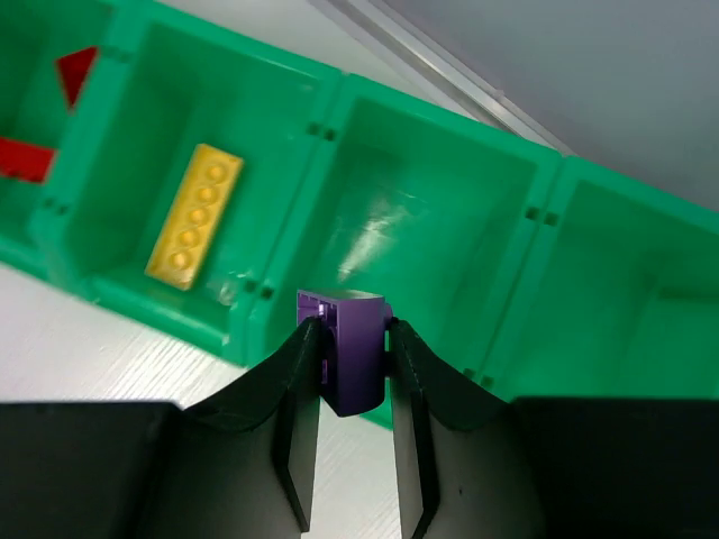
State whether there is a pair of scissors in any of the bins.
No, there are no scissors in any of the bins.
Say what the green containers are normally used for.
They are normally used for storing and sorting small items.
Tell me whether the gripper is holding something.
Yes, the gripper is holding a purple block.
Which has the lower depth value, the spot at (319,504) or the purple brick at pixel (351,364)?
The purple brick at pixel (351,364)
